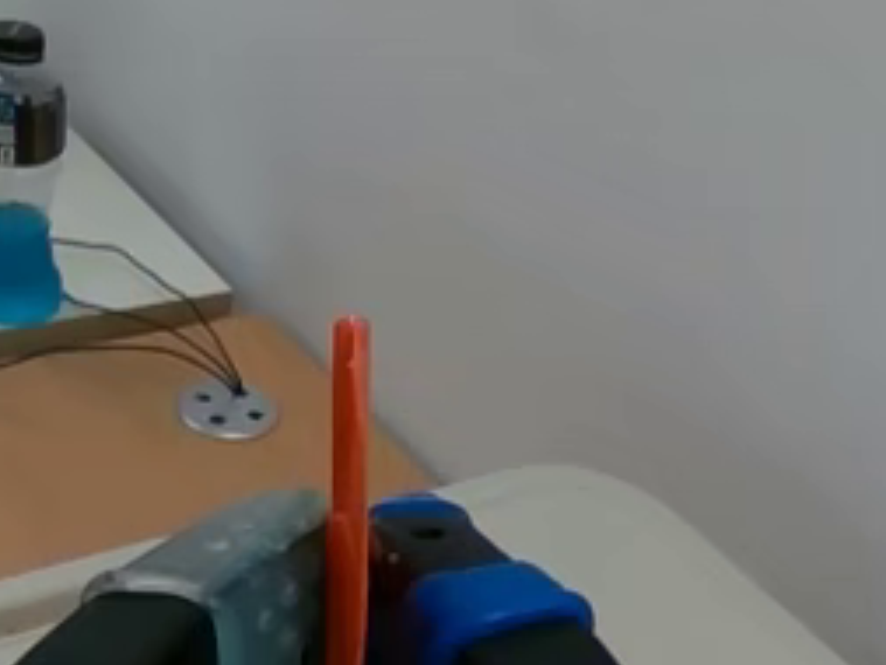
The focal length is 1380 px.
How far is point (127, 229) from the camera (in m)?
1.179
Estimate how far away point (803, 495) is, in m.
0.751
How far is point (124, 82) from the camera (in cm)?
122.9
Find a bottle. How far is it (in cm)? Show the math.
Pixel: (19, 106)
Opposite edges: (15, 22), (15, 323)
Apparent size = 323 - 22 = 301 px
Actual size ~ 22.2 cm
Depth = focal length * actual size / apparent size = 1380 * 22.2 / 301 = 101.8 cm
